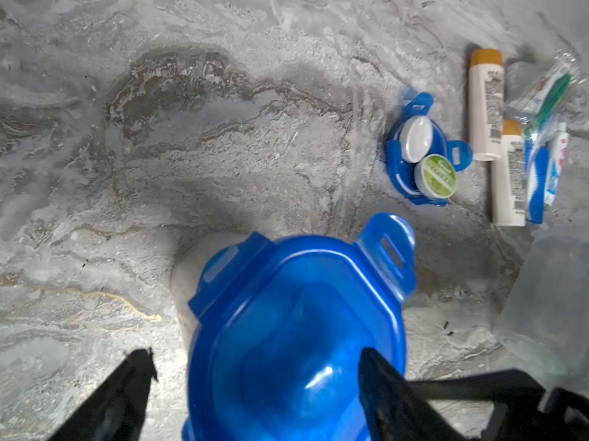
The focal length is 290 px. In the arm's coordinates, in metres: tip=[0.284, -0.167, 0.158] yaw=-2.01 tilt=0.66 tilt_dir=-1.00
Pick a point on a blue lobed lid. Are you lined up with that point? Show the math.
Blue lobed lid: pixel (296, 338)
Spot straight below the gripper: (248, 359)
Gap right in the image ~ 0.017 m
Gap up in the image ~ 0.005 m
Image right, in the arm's axes = (cos(yaw), sin(yaw)) = (cos(-2.01), sin(-2.01)) = (-0.425, -0.905)
Image up, in the arm's axes = (-sin(yaw), cos(yaw)) = (0.905, -0.425)
Move = gap right * image right + gap up * image up = 0.017 * (-0.425, -0.905) + 0.005 * (0.905, -0.425) = (-0.003, -0.018) m
Goal = tip + move = (0.284, -0.167) + (-0.003, -0.018) = (0.281, -0.185) m
Length of the move = sqrt((-0.003)**2 + (-0.018)**2) = 0.018 m
Lined up (within 0.02 m)? 0.018 < 0.02, so yes
